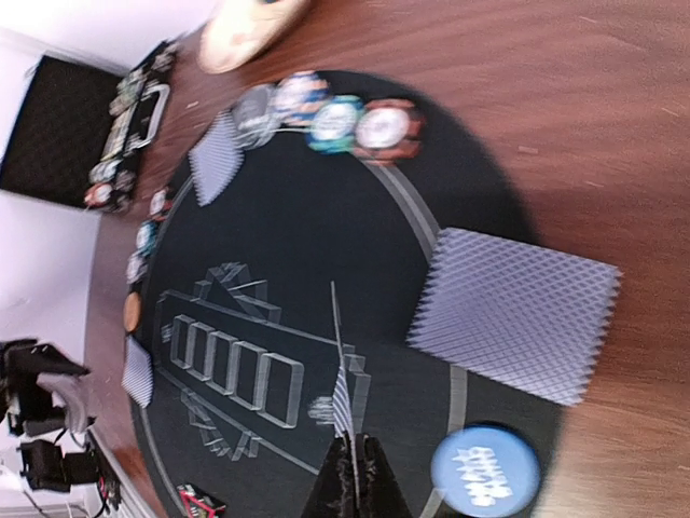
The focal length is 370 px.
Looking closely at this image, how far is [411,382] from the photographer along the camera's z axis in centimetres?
17.7

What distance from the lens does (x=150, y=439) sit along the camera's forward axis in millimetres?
349

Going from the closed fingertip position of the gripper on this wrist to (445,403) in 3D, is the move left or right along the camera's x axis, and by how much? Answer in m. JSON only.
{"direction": "right", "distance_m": 0.045}

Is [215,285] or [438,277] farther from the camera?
[215,285]

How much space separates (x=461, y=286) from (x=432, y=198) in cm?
4.9

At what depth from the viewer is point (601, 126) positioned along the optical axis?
138 mm

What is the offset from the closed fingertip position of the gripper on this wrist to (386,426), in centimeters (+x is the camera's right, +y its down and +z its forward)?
(1.8, 3.6, 8.8)

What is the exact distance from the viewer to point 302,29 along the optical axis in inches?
11.50

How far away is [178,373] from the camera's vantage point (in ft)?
1.046

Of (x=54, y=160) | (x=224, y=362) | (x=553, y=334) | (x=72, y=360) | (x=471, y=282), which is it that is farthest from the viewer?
(x=54, y=160)

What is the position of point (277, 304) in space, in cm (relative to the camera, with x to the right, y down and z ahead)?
(-4.9, 3.3, 24.4)

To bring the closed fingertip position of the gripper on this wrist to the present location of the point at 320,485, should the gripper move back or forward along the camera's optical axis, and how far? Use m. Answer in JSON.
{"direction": "back", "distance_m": 0.025}

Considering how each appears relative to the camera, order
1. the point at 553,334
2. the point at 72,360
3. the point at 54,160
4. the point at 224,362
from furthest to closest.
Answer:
the point at 54,160
the point at 72,360
the point at 224,362
the point at 553,334

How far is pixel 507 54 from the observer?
172 millimetres

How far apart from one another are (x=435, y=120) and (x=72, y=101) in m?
0.733

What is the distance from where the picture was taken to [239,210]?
289mm

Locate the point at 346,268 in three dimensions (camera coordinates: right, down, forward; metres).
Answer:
(-0.002, 0.007, 0.214)

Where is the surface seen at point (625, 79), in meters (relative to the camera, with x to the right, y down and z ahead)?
(0.136, -0.087, 0.130)

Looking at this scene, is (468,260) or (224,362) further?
(224,362)

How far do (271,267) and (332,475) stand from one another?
0.195 meters

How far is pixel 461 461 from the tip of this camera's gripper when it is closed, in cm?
8.7

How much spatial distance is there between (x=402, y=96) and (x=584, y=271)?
0.473ft

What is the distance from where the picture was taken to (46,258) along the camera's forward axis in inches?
22.21

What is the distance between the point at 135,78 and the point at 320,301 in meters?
0.602

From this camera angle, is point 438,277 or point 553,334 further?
point 438,277

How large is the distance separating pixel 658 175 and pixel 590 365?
0.294 feet

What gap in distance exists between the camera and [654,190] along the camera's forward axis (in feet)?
0.395
